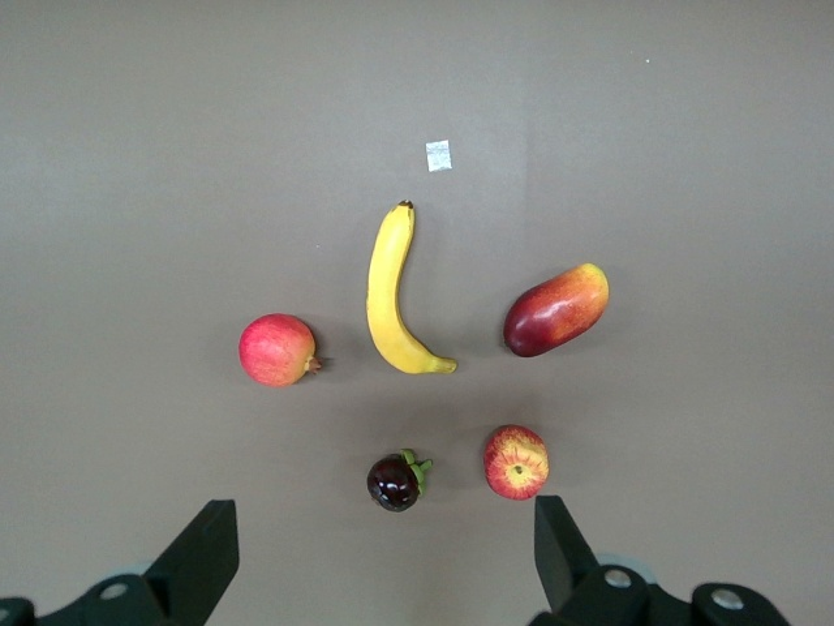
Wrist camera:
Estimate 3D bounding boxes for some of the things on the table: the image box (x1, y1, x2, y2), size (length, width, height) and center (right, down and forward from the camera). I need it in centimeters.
- red apple: [238, 313, 321, 387]; [7.3, 6.9, 6.8]; [-14.3, 3.5, 54.4] cm
- yellow banana: [366, 201, 457, 374]; [18.2, 7.6, 3.3]; [-1.8, -1.8, 54.4] cm

